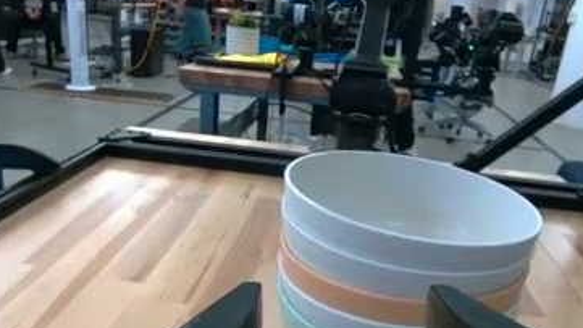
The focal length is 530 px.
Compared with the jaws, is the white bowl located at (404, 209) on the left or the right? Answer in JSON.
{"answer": "right"}

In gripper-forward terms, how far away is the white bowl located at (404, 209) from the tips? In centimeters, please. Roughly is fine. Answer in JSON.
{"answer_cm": 25}

